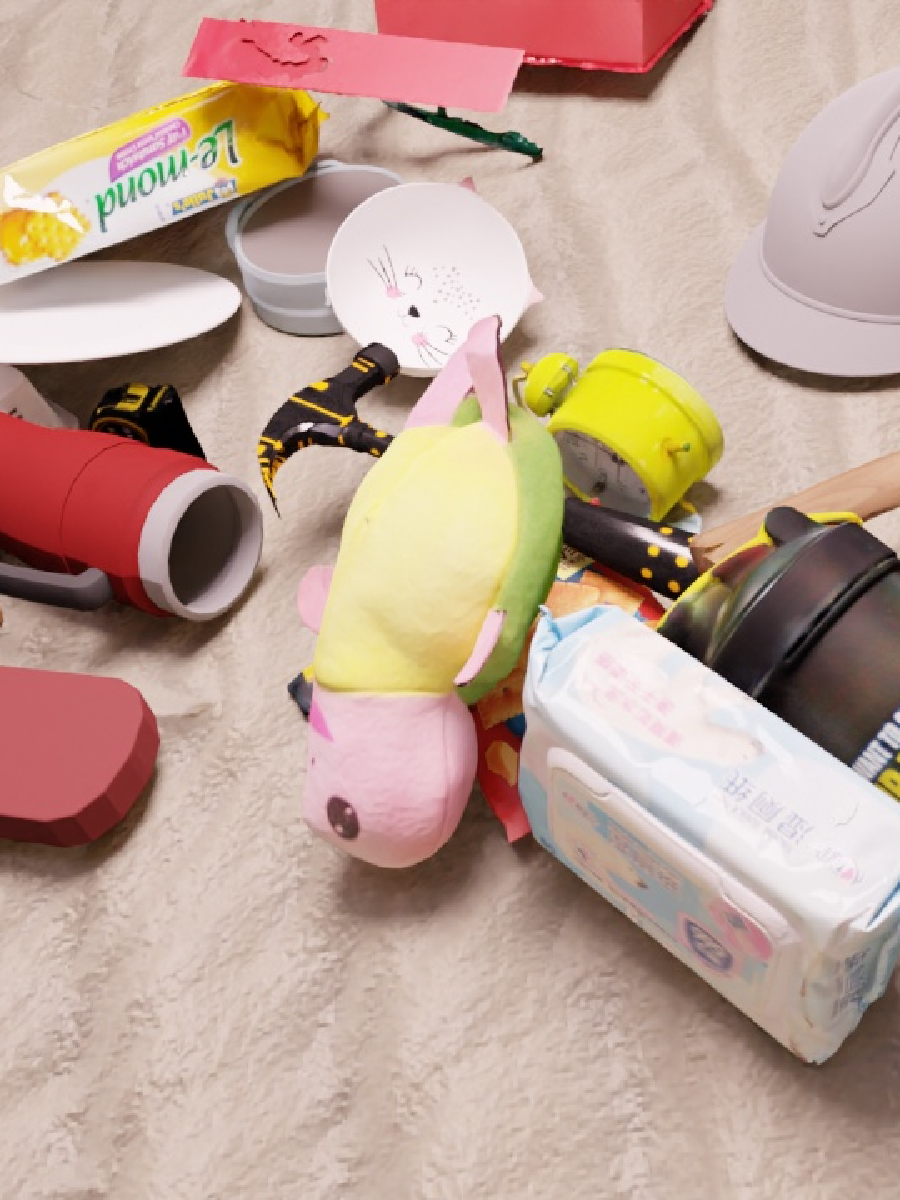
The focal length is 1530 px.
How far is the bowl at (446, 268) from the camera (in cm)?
89.0
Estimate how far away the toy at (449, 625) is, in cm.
65.1
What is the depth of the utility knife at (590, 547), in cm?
76.3
